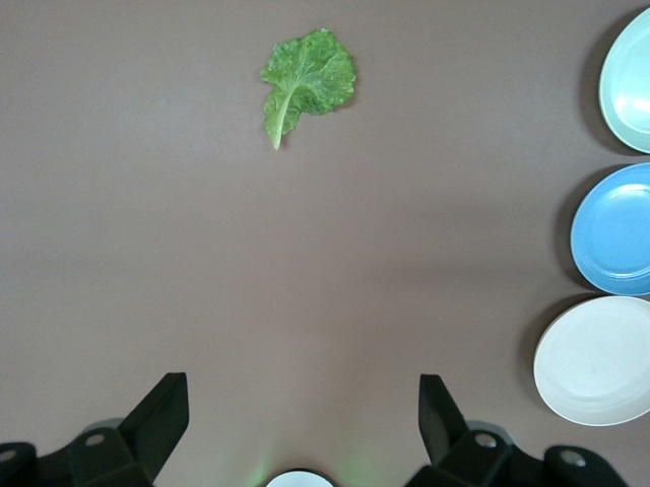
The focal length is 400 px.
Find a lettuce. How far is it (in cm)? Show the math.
Pixel: (310, 68)
Edge pixels: (264, 105), (344, 49)
Size in pixels = sqrt((344 - 264)^2 + (105 - 49)^2) = 98 px
Real size ≈ 13.5 cm
Depth = focal length * real size / size in pixels = 400 * 13.5 / 98 = 55.1 cm
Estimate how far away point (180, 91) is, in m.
0.572
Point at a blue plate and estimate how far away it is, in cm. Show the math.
Pixel: (610, 230)
Edge pixels: (610, 176), (610, 292)
Size in pixels = 292 - 176 = 116 px
Real size ≈ 17.6 cm
Depth = focal length * real size / size in pixels = 400 * 17.6 / 116 = 60.7 cm
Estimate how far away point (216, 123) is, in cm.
58.0
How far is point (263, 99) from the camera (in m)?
0.571
